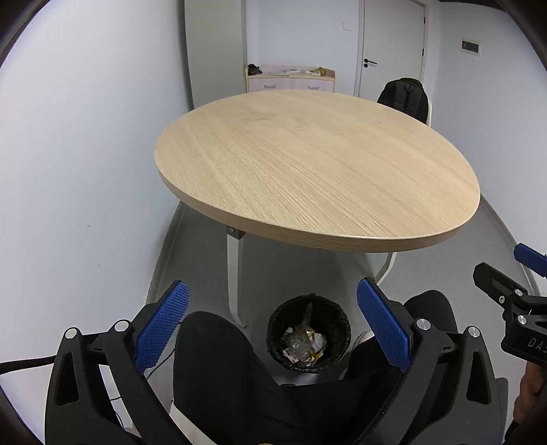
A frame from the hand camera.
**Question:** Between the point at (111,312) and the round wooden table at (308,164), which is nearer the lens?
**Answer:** round wooden table at (308,164)

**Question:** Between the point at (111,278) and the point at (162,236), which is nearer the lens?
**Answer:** point at (111,278)

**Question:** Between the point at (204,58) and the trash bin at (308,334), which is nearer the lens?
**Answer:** trash bin at (308,334)

